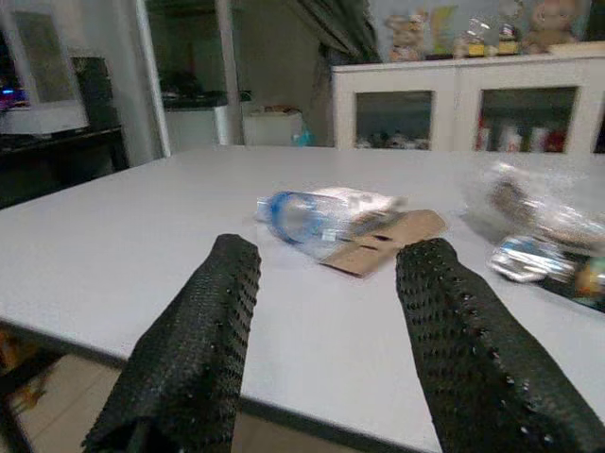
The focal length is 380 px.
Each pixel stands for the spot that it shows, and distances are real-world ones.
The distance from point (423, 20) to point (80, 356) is 135.0 cm.
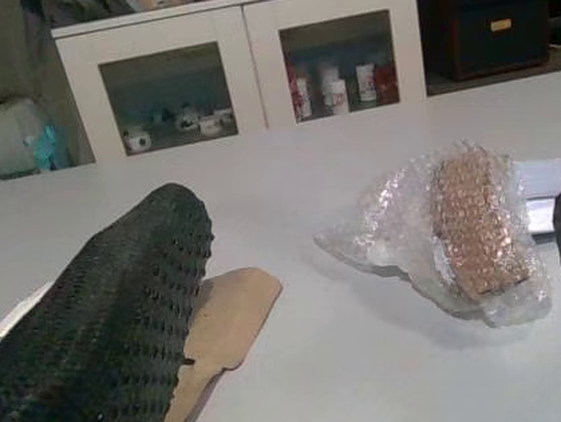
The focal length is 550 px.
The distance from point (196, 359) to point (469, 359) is 14.6 cm.
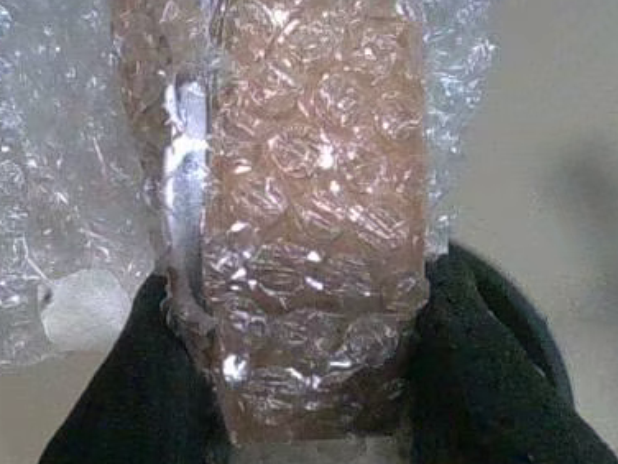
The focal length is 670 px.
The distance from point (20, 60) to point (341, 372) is 8.8 cm.
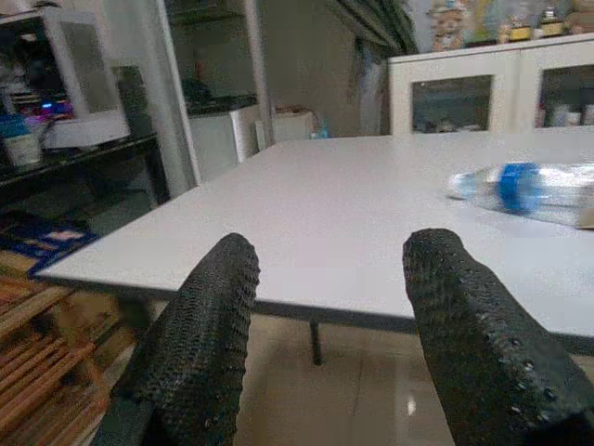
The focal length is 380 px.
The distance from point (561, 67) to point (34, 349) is 159.1 cm.
